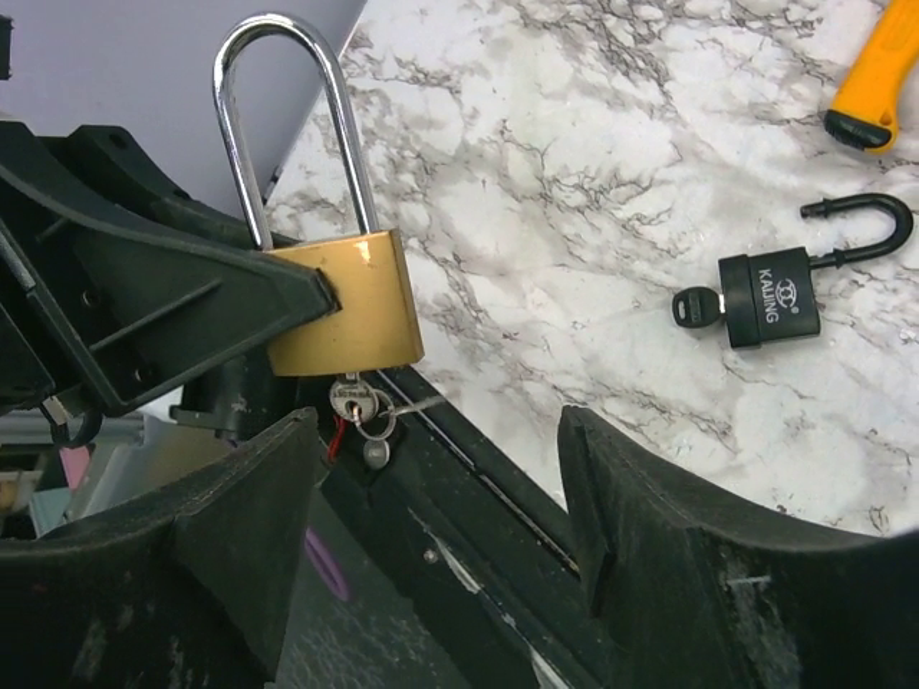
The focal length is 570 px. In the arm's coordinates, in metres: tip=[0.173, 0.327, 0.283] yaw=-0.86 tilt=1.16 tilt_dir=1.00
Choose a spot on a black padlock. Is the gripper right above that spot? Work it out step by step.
Black padlock: pixel (767, 305)
Going straight down, the gripper lands at: (680, 445)
Gap right in the picture ≈ 0.062 m
Gap up in the picture ≈ 0.078 m
Picture right, in the arm's axes = (cos(yaw), sin(yaw)) = (cos(-0.86), sin(-0.86)) = (0.652, -0.758)
Picture up, in the arm's axes = (-sin(yaw), cos(yaw)) = (0.758, 0.652)
Move = gap right × picture right + gap up × picture up = 0.062 × (0.652, -0.758) + 0.078 × (0.758, 0.652) = (0.100, 0.004) m
New position = tip + move = (0.173, 0.327) + (0.100, 0.004) = (0.273, 0.331) m
Distance to move = √(0.100² + 0.004²) = 0.100 m
Lined up (within 0.02 m)? 0.100 ≥ 0.02, so no
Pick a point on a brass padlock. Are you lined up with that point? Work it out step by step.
Brass padlock: pixel (375, 333)
Going straight down, the gripper lands at: (680, 445)
Gap right in the picture ≈ -0.036 m
Gap up in the picture ≈ 0.031 m
Picture right, in the arm's axes = (cos(yaw), sin(yaw)) = (cos(-0.86), sin(-0.86)) = (0.652, -0.758)
Picture up, in the arm's axes = (-sin(yaw), cos(yaw)) = (0.758, 0.652)
Move = gap right × picture right + gap up × picture up = -0.036 × (0.652, -0.758) + 0.031 × (0.758, 0.652) = (0.000, 0.048) m
New position = tip + move = (0.173, 0.327) + (0.000, 0.048) = (0.173, 0.375) m
Distance to move = √(0.000² + 0.048²) = 0.048 m
Lined up (within 0.02 m)? 0.048 ≥ 0.02, so no
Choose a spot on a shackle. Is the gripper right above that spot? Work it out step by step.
Shackle: pixel (250, 29)
Going straight down, the gripper lands at: (680, 445)
Gap right in the picture ≈ -0.044 m
Gap up in the picture ≈ 0.117 m
Picture right, in the arm's axes = (cos(yaw), sin(yaw)) = (cos(-0.86), sin(-0.86)) = (0.652, -0.758)
Picture up, in the arm's axes = (-sin(yaw), cos(yaw)) = (0.758, 0.652)
Move = gap right × picture right + gap up × picture up = -0.044 × (0.652, -0.758) + 0.117 × (0.758, 0.652) = (0.060, 0.110) m
New position = tip + move = (0.173, 0.327) + (0.060, 0.110) = (0.233, 0.437) m
Distance to move = √(0.060² + 0.110²) = 0.125 m
Lined up (within 0.02 m)? 0.125 ≥ 0.02, so no
